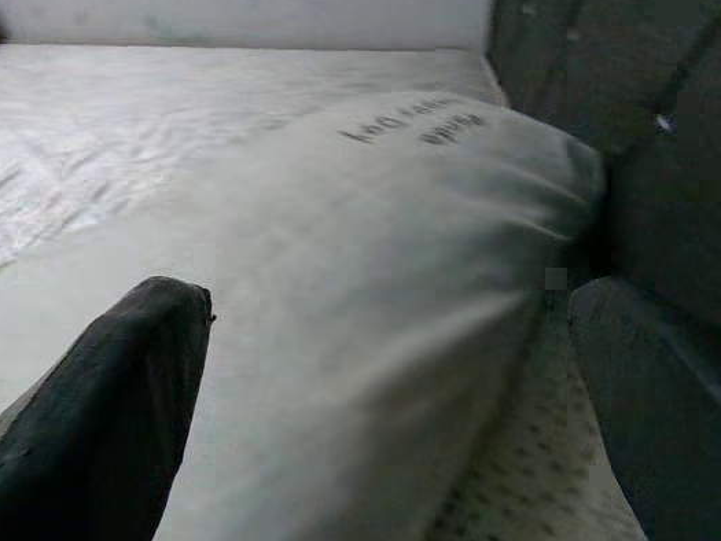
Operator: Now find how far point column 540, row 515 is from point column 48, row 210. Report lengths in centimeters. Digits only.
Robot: 61
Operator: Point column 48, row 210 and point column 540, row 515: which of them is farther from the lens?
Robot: point column 48, row 210
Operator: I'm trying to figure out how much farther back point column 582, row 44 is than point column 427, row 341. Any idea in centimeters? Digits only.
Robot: 32
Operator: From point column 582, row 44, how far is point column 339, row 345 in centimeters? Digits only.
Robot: 49
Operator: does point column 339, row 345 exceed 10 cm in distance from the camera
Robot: yes
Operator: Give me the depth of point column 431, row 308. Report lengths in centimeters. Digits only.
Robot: 28
